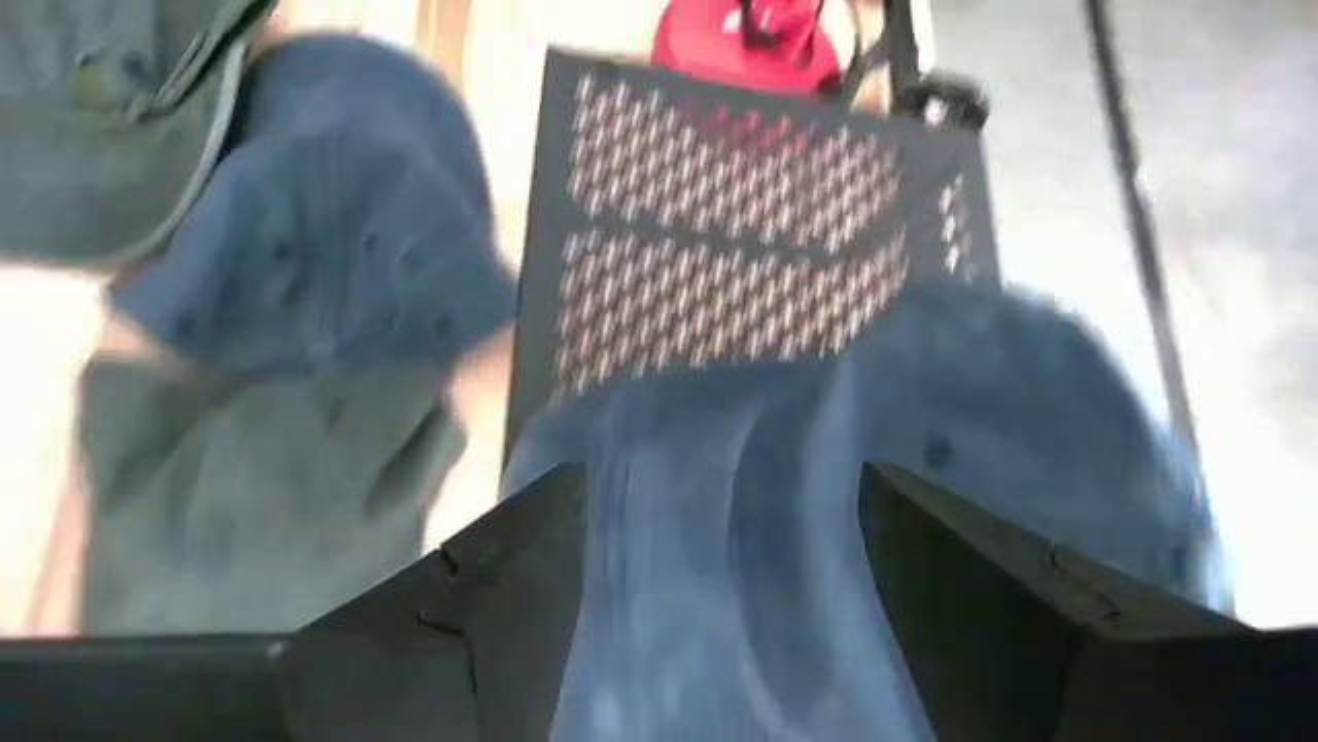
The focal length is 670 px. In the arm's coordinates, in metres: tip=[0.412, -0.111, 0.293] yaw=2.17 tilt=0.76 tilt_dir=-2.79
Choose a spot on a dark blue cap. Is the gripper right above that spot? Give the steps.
Dark blue cap: at (1014, 427)
Spot straight below the gripper: (623, 557)
Error right in the picture ≈ 0.119 m
Error up in the picture ≈ 0.040 m
Picture right, in the arm's axes = (cos(yaw), sin(yaw)) = (cos(2.17), sin(2.17)) = (-0.564, 0.826)
Picture up, in the arm's axes = (-sin(yaw), cos(yaw)) = (-0.826, -0.564)
Move = error right × picture right + error up × picture up = 0.119 × (-0.564, 0.826) + 0.040 × (-0.826, -0.564) = (-0.100, 0.076) m
New position = tip + move = (0.412, -0.111) + (-0.100, 0.076) = (0.312, -0.035) m
Distance to move = √((-0.100)² + 0.076²) = 0.126 m
Lined up (within 0.02 m)? 0.126 ≥ 0.02, so no
